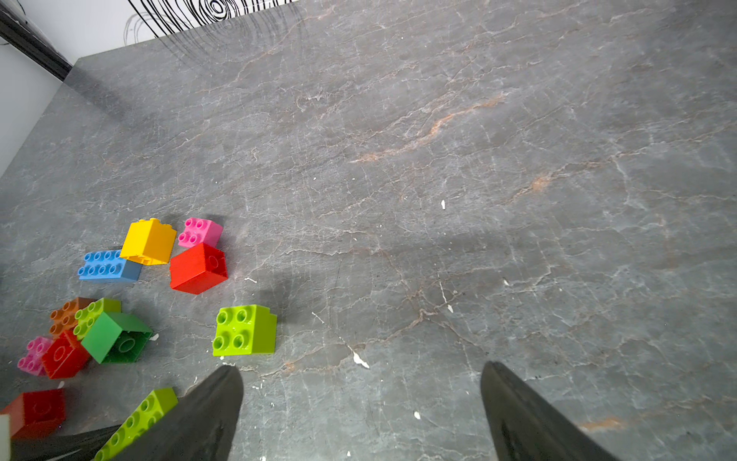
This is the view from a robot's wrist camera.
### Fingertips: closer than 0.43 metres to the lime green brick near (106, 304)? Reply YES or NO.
YES

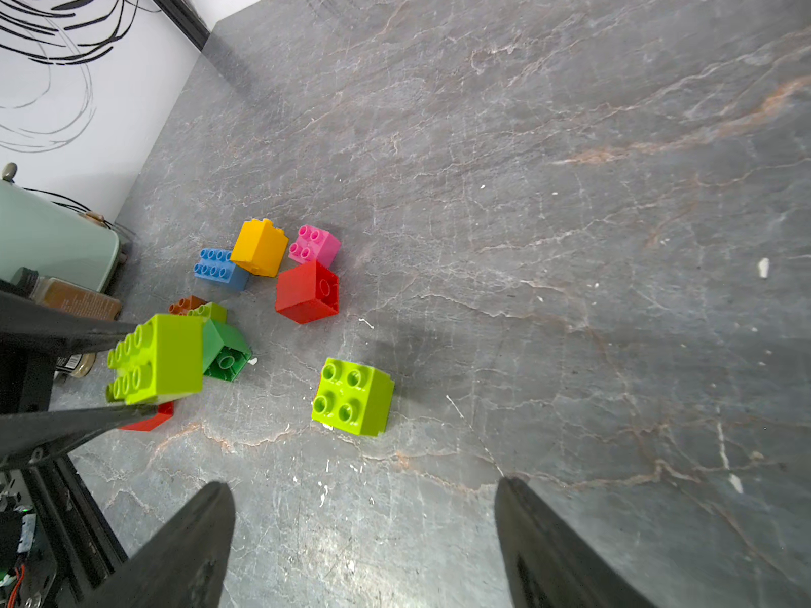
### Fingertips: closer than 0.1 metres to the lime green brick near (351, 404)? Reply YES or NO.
YES

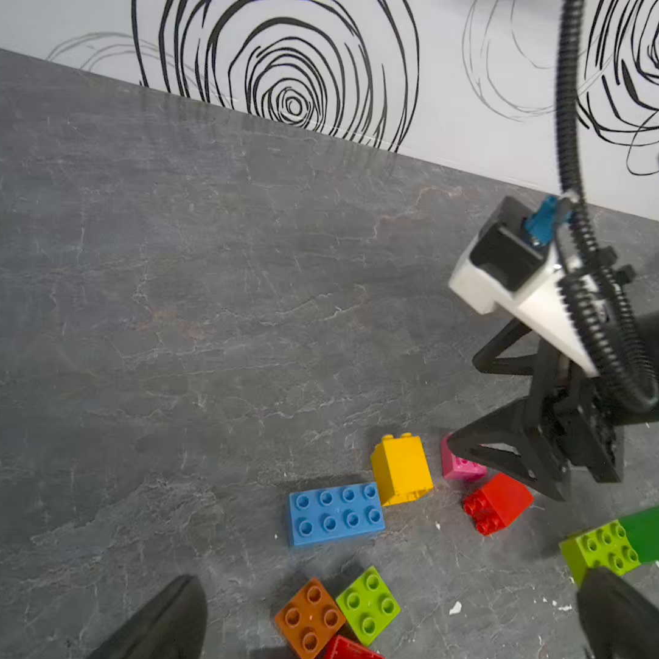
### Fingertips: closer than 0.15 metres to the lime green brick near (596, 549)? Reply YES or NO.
NO

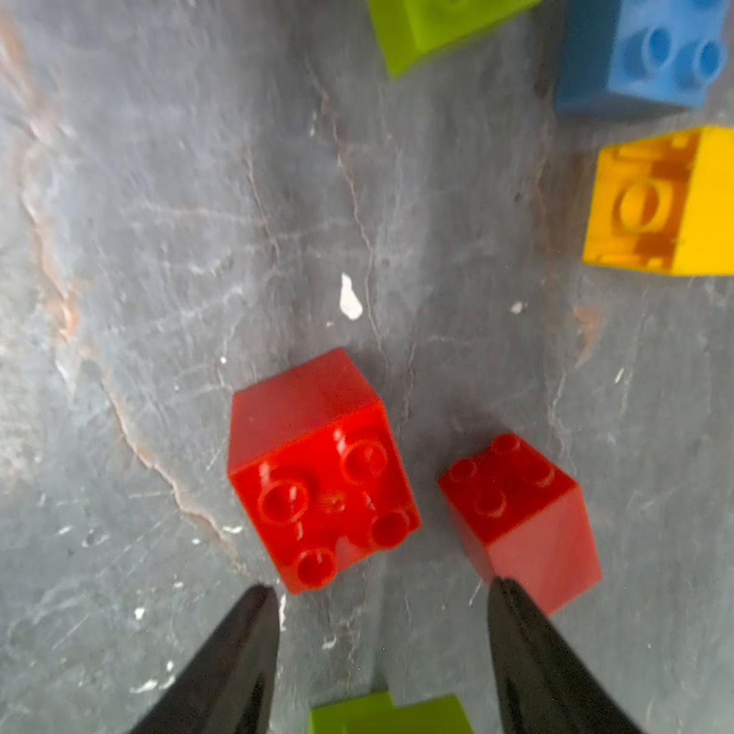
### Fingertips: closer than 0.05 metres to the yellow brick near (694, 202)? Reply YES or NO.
NO

